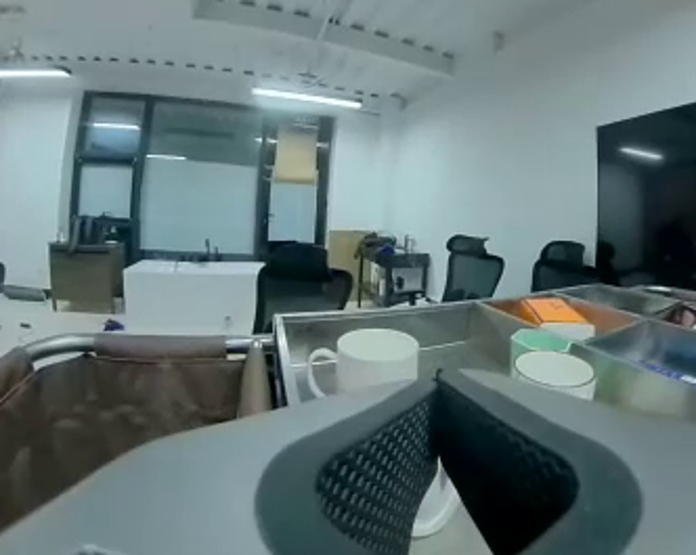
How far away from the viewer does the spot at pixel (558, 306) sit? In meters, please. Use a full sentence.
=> The spot at pixel (558, 306) sits 0.5m from the camera.
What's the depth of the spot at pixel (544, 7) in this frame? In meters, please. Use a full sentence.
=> The spot at pixel (544, 7) appears at a camera distance of 1.4m.
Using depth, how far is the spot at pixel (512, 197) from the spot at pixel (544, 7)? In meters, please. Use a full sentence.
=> The direct distance between the spot at pixel (512, 197) and the spot at pixel (544, 7) works out to 1.5m.
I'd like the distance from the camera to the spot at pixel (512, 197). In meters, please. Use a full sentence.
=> The spot at pixel (512, 197) lies at roughly 2.0m from the camera.
